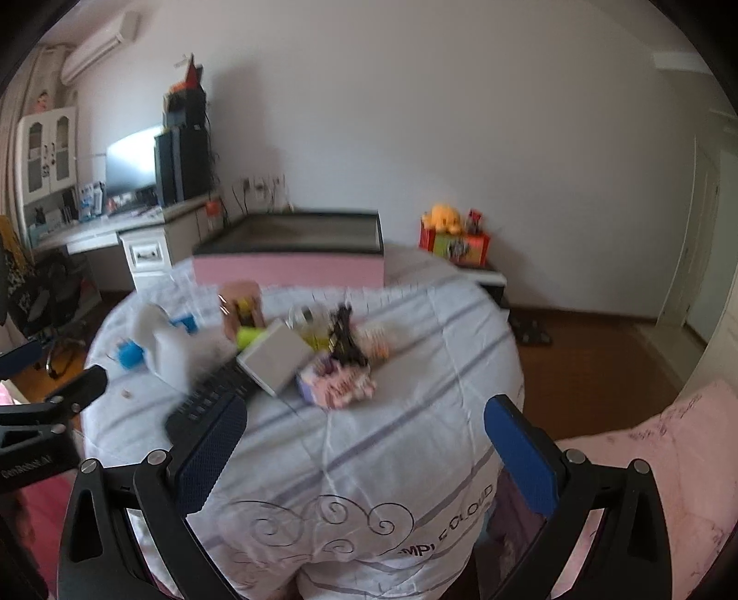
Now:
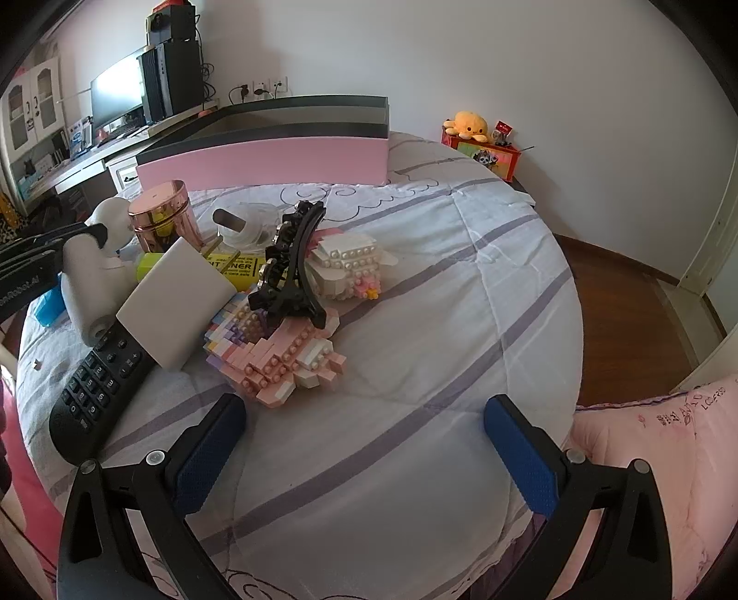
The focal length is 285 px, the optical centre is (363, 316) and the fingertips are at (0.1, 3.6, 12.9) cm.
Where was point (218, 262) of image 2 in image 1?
[300, 336]
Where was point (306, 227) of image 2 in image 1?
[345, 318]
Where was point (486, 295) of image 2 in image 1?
[448, 353]
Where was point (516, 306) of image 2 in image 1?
[467, 356]
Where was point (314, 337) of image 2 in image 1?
[360, 373]
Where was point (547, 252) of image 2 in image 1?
[492, 323]
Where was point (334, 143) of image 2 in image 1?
[348, 260]
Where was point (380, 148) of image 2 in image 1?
[379, 264]
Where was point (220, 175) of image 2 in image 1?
[262, 276]
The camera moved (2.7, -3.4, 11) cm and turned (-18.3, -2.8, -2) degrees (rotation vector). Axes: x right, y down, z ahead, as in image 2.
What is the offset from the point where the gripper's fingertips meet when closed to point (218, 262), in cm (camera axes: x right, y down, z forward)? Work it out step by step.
Same point in image 1: (300, 336)
Lens distortion: too large to triangulate
Depth by eye ≈ 13.8 cm
Right of the camera ≈ -7.8 cm
Down from the camera ≈ -2.9 cm
Offset = (right, down, depth) − fingertips = (-7.8, -2.9, 13.8) − (0.1, 3.6, 12.9) = (-7.9, -6.5, 0.9) cm
If I closed now, would that point be between the fingertips? no
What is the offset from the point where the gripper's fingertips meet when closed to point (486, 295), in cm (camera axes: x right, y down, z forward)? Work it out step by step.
Same point in image 1: (448, 353)
Lens distortion: too large to triangulate
Depth by eye ≈ 15.0 cm
Right of the camera ≈ 7.0 cm
Down from the camera ≈ -1.2 cm
Offset = (right, down, depth) − fingertips = (7.0, -1.2, 15.0) − (0.1, 3.6, 12.9) = (6.9, -4.8, 2.1) cm
If I closed now, would that point be between the fingertips? no
